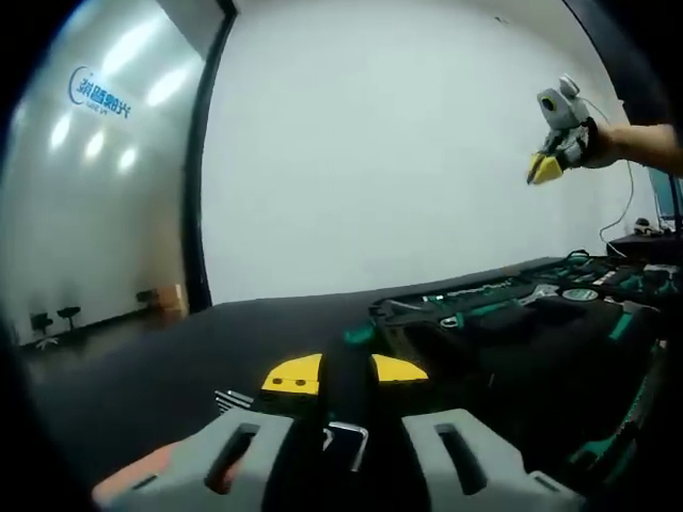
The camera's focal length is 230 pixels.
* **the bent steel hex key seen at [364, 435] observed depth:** 4.4 inches
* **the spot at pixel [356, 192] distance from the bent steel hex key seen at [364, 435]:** 23.0 inches
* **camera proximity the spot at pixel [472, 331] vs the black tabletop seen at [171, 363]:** the spot at pixel [472, 331]
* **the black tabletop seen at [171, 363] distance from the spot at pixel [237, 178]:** 22.4 inches
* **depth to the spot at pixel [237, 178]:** 24.2 inches
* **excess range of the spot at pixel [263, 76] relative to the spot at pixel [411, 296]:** 10.3 inches
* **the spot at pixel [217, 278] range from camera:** 24.7 inches
